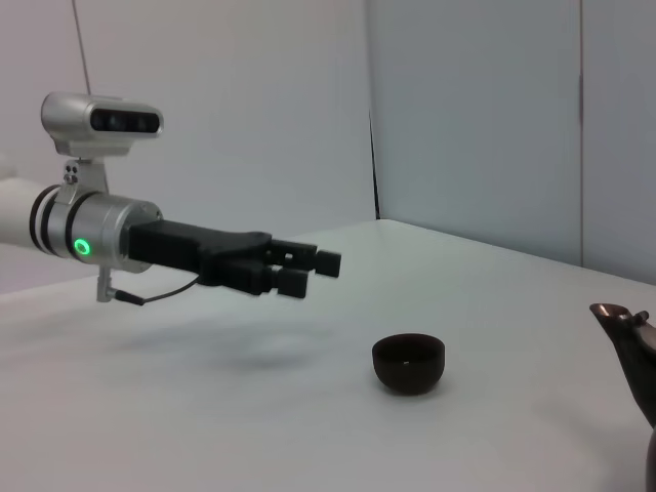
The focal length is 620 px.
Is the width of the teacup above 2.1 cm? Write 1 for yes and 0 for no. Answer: 1
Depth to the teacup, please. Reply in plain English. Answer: Maybe 45.1 cm.
